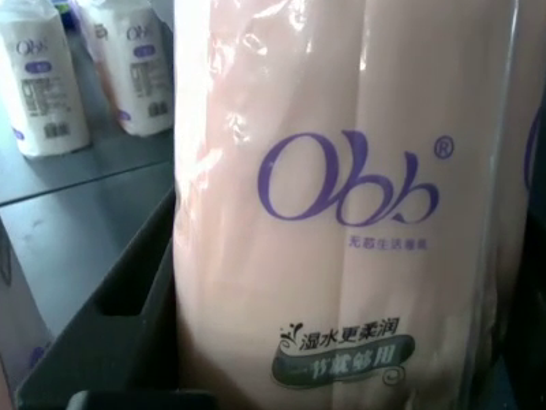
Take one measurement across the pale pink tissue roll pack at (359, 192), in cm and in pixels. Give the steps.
Real size ≈ 6.5 cm
Edge pixels: (178, 191), (526, 193)
Size in pixels = sqrt((526 - 178)^2 + (193 - 191)^2) = 348 px
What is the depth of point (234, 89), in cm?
7.1
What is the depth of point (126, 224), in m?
0.440
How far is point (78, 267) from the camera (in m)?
0.391
